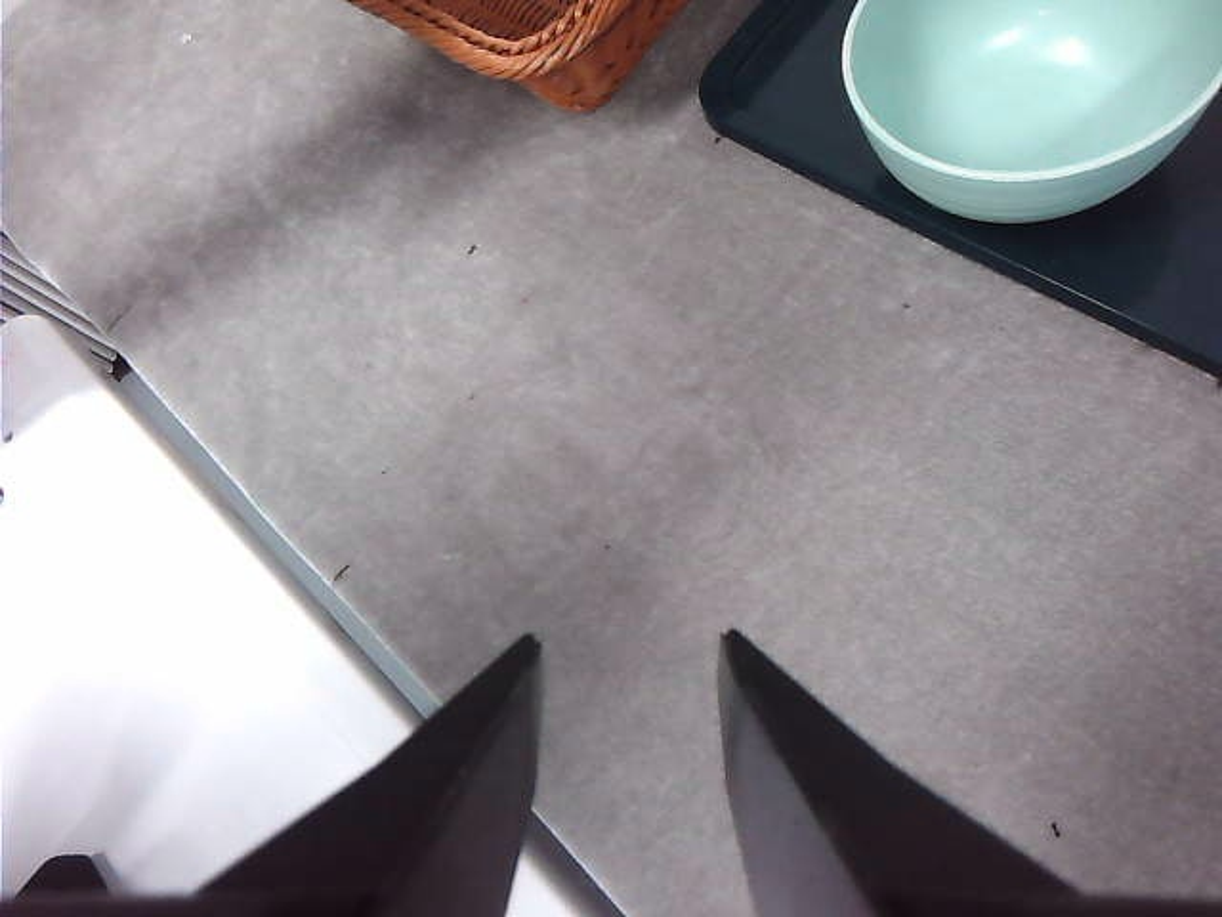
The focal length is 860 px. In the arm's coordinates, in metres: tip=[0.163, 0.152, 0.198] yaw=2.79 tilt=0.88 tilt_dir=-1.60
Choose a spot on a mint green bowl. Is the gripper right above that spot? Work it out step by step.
Mint green bowl: at (1012, 109)
Where the gripper would land: (822, 779)
Offset right in the picture ≈ 0.096 m
Offset up in the picture ≈ 0.241 m
Picture right, in the arm's axes = (cos(yaw), sin(yaw)) = (cos(2.79), sin(2.79)) = (-0.939, 0.344)
Picture up, in the arm's axes = (-sin(yaw), cos(yaw)) = (-0.344, -0.939)
Move = offset right · picture right + offset up · picture up = 0.096 · (-0.939, 0.344) + 0.241 · (-0.344, -0.939) = (-0.173, -0.193) m
Goal = tip + move = (0.163, 0.152) + (-0.173, -0.193) = (-0.010, -0.041) m
Length of the move = √((-0.173)² + (-0.193)²) = 0.259 m
Lined up (within 0.02 m)? 0.259 ≥ 0.02, so no
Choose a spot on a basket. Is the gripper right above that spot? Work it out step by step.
Basket: at (569, 48)
Where the gripper would land: (822, 779)
Offset right in the picture ≈ -0.064 m
Offset up in the picture ≈ 0.266 m
Picture right, in the arm's axes = (cos(yaw), sin(yaw)) = (cos(2.79), sin(2.79)) = (-0.939, 0.344)
Picture up, in the arm's axes = (-sin(yaw), cos(yaw)) = (-0.344, -0.939)
Move = offset right · picture right + offset up · picture up = -0.064 · (-0.939, 0.344) + 0.266 · (-0.344, -0.939) = (-0.031, -0.272) m
Goal = tip + move = (0.163, 0.152) + (-0.031, -0.272) = (0.132, -0.120) m
Length of the move = √((-0.031)² + (-0.272)²) = 0.274 m
Lined up (within 0.02 m)? 0.274 ≥ 0.02, so no
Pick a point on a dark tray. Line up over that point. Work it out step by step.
Dark tray: at (1135, 262)
Where the gripper would land: (822, 779)
Offset right in the picture ≈ 0.123 m
Offset up in the picture ≈ 0.165 m
Picture right, in the arm's axes = (cos(yaw), sin(yaw)) = (cos(2.79), sin(2.79)) = (-0.939, 0.344)
Picture up, in the arm's axes = (-sin(yaw), cos(yaw)) = (-0.344, -0.939)
Move = offset right · picture right + offset up · picture up = 0.123 · (-0.939, 0.344) + 0.165 · (-0.344, -0.939) = (-0.172, -0.113) m
Goal = tip + move = (0.163, 0.152) + (-0.172, -0.113) = (-0.009, 0.039) m
Length of the move = √((-0.172)² + (-0.113)²) = 0.206 m
Lined up to begin with (within 0.02 m)? 0.206 ≥ 0.02, so no
